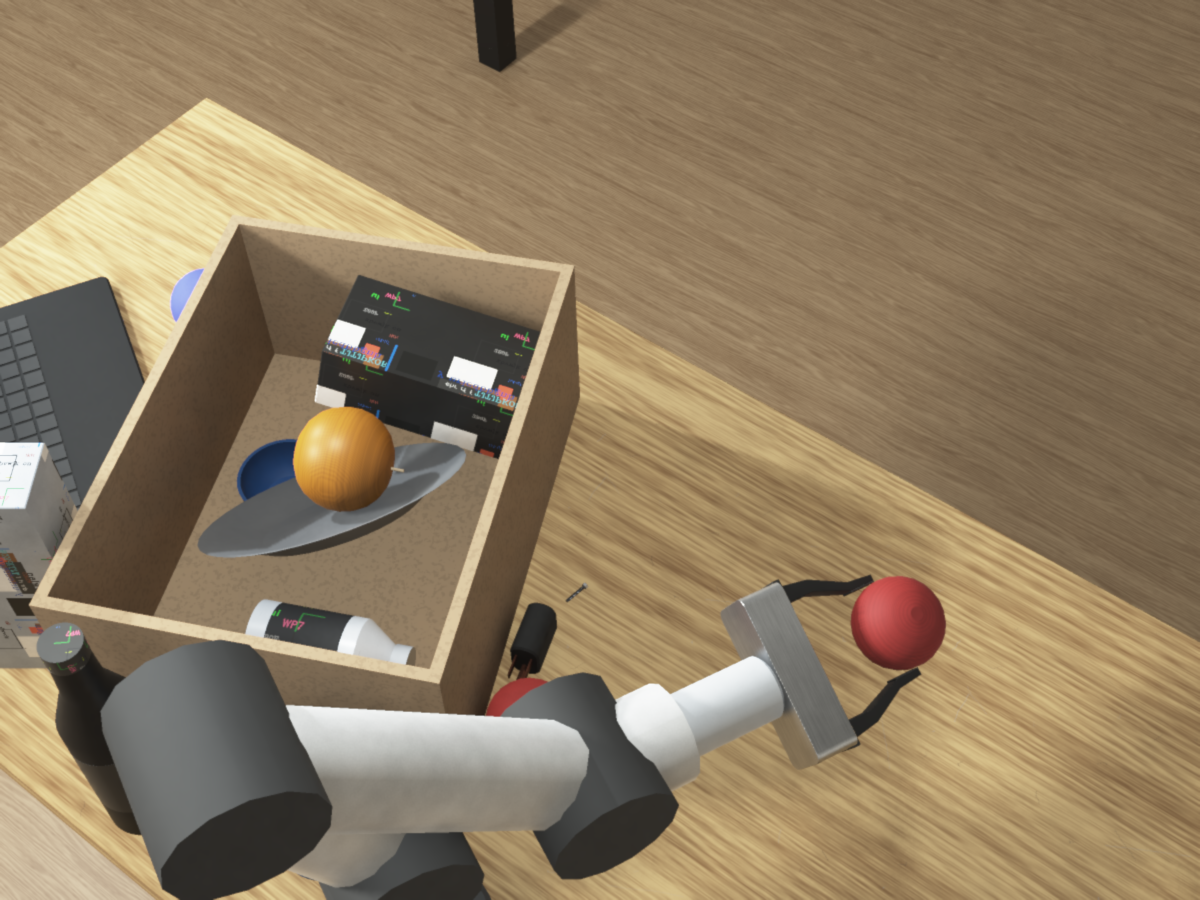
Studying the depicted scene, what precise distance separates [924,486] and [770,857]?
4.622ft

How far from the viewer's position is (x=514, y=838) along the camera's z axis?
116.6 cm

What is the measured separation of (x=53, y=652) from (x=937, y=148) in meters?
2.311

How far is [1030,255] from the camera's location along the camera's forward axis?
9.163 feet

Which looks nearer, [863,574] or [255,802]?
[255,802]

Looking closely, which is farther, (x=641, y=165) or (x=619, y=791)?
(x=641, y=165)

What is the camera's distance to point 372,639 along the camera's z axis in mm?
1208

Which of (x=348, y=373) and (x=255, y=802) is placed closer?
(x=255, y=802)

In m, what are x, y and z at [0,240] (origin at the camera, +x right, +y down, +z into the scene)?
(-1.097, -0.384, 2.864)

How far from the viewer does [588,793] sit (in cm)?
96.7

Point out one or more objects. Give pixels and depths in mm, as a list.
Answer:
- plug (533, 640): 1226 mm
- box (426, 365): 1258 mm

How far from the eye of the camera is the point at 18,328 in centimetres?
147.3

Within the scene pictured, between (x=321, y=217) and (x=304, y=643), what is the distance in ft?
1.764

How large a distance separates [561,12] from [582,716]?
249.1 cm

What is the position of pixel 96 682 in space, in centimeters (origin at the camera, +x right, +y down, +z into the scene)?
(-33.4, 15.4, 103.7)

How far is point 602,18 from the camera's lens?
3.230 metres

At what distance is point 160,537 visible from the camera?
127.6cm

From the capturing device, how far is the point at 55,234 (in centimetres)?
156.8
